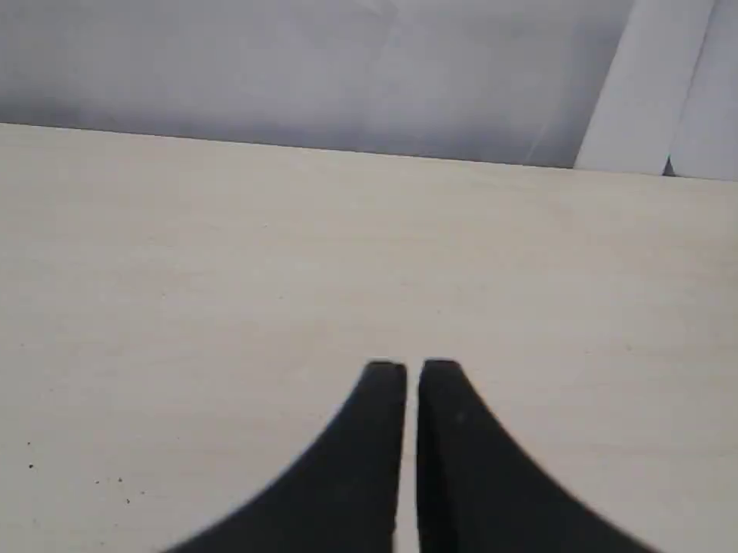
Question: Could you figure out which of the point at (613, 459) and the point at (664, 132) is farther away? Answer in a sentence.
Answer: That would be the point at (664, 132).

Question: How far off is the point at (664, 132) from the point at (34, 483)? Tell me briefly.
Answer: roughly 23.6 inches

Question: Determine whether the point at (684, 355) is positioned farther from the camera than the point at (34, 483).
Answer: yes

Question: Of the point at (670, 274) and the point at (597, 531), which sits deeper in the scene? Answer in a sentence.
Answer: The point at (670, 274) is farther.

